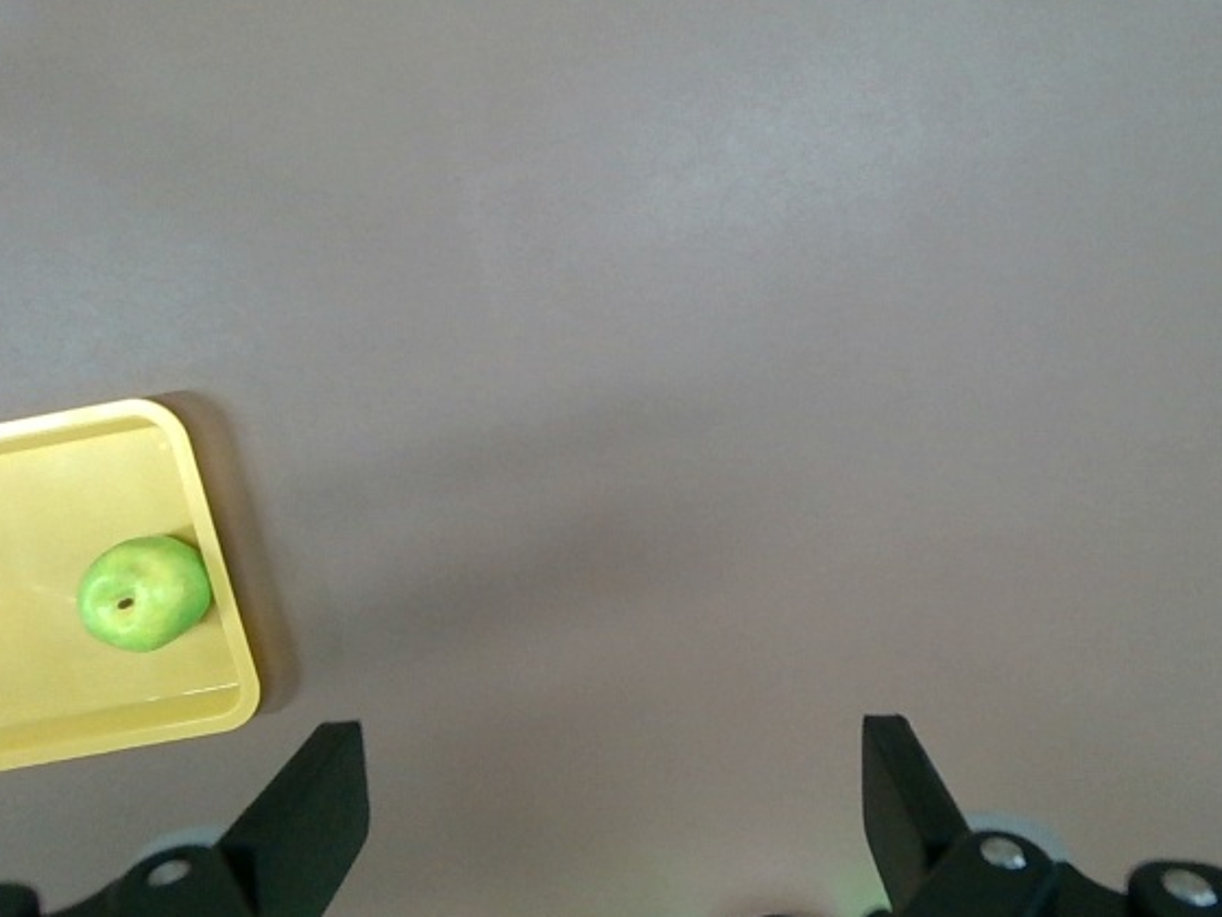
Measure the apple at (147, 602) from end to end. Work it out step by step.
Real size: about 7.7 cm
Edges: (118, 544), (167, 642)
Size in pixels = sqrt((167 - 118)^2 + (642 - 544)^2) = 110 px
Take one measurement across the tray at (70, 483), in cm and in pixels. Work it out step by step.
Real size: about 26.1 cm
Edges: (58, 414), (116, 747)
Size in pixels = sqrt((116 - 58)^2 + (747 - 414)^2) = 338 px
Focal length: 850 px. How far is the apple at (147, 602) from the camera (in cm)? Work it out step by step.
Distance = focal length * real size / size in pixels = 850 * 7.7 / 110 = 59.5 cm
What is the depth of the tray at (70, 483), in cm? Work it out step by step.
Distance = focal length * real size / size in pixels = 850 * 26.1 / 338 = 65.6 cm
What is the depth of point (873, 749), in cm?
14.3
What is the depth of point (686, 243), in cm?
60.5
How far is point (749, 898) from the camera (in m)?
0.702
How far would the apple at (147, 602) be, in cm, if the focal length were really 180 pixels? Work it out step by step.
Distance = focal length * real size / size in pixels = 180 * 7.7 / 110 = 12.6 cm
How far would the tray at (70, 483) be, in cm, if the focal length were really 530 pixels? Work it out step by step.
Distance = focal length * real size / size in pixels = 530 * 26.1 / 338 = 40.9 cm
